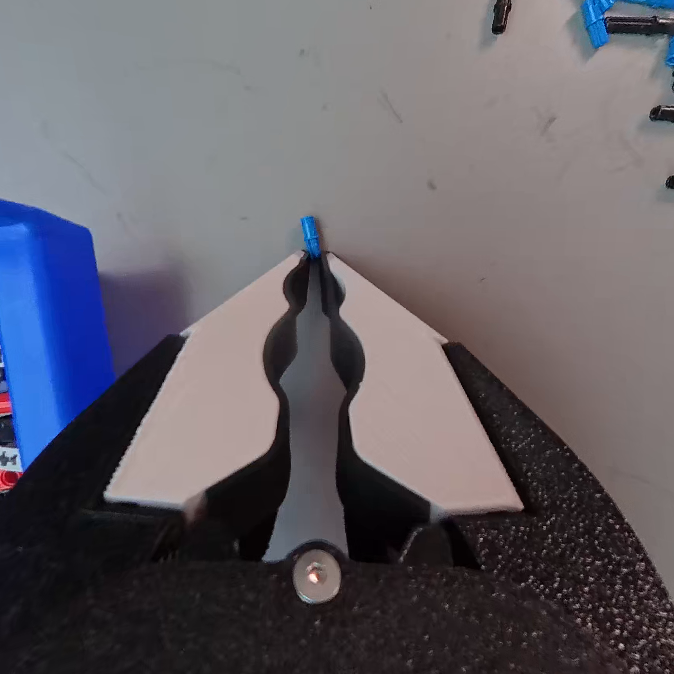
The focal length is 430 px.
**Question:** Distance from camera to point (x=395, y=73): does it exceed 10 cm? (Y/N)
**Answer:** Y

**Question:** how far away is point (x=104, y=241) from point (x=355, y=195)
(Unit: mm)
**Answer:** 94 mm

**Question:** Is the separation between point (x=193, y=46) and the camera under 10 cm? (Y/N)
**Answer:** N

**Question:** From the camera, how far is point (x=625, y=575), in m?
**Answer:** 0.061 m

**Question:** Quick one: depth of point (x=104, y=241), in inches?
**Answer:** 5.9 in

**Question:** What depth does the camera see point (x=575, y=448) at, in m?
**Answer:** 0.163 m

